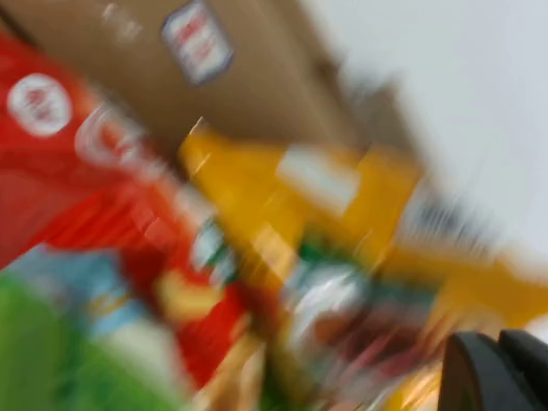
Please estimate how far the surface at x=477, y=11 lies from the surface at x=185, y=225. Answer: distance from the surface at x=477, y=11 to the surface at x=185, y=225 is roughly 435 millimetres
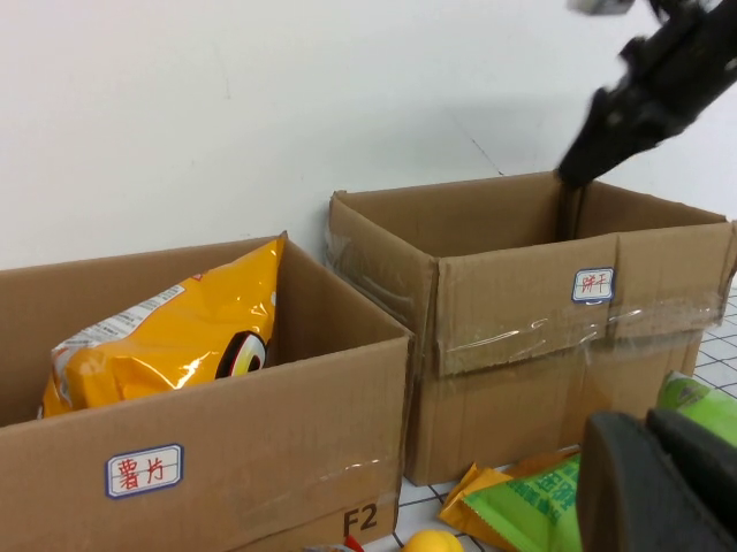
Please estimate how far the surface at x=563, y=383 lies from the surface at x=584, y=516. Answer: distance from the surface at x=563, y=383 to the surface at x=584, y=516 is roughly 460 millimetres
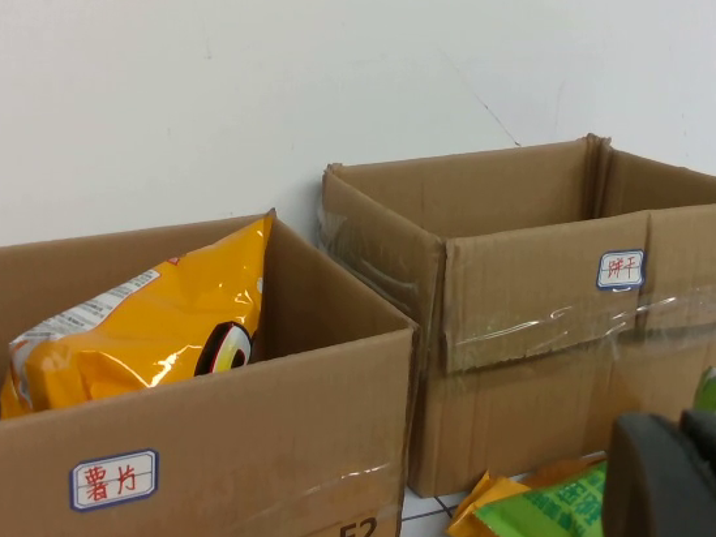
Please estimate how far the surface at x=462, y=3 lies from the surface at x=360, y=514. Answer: distance from the surface at x=462, y=3 to the surface at x=360, y=514 is roughly 390 millimetres
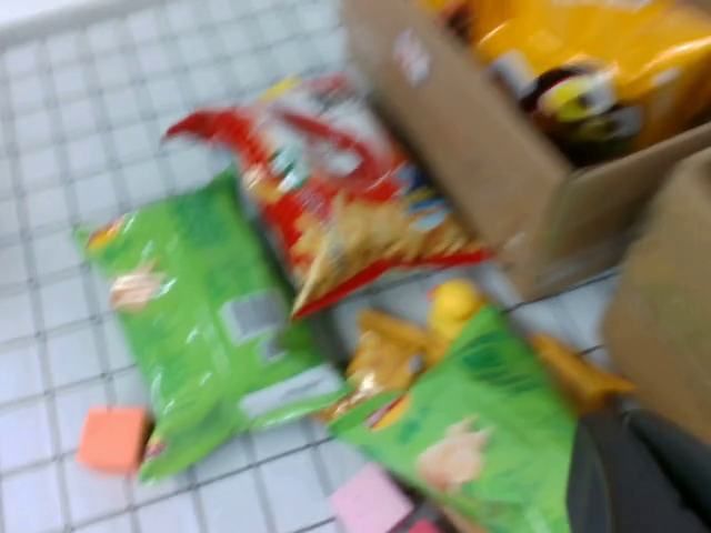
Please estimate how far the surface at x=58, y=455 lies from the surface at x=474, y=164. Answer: distance from the surface at x=58, y=455 to the surface at x=474, y=164 is roughly 328 millimetres
